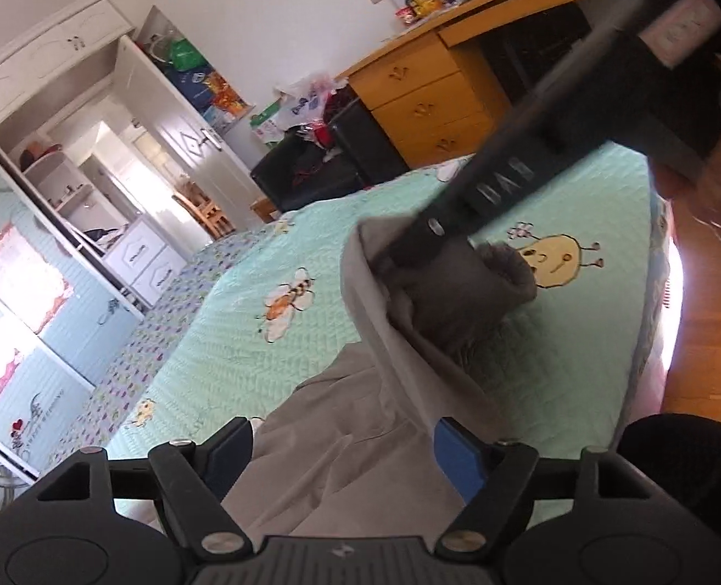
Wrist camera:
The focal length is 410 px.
Between the spot at (539, 262) and the mint-green quilted bed seen at (569, 337), the one more in the foreground is the mint-green quilted bed seen at (569, 337).
The grey garment seen at (344, 480) appears at a camera distance of 316 mm.
Comparing how far the spot at (526, 327) and the spot at (214, 302) are from the camera, the farther is the spot at (214, 302).
The spot at (251, 109) appears at a camera distance of 2420 mm.
The spot at (211, 387) and the spot at (409, 167) differ in depth, and the closer of them is the spot at (211, 387).
